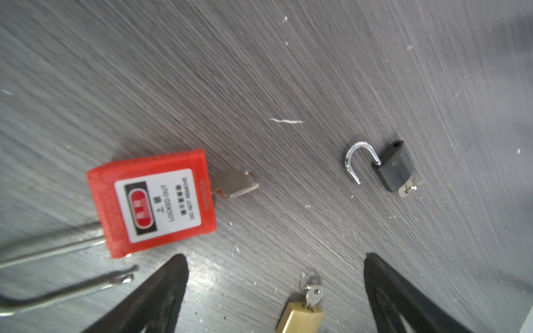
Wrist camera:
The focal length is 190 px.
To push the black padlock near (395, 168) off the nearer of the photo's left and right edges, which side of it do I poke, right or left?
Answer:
left
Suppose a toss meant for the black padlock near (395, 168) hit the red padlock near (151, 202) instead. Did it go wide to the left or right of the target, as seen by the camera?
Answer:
left
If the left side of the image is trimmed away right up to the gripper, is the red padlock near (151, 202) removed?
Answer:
yes
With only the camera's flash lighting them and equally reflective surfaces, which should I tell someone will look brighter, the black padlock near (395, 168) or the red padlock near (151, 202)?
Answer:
the red padlock
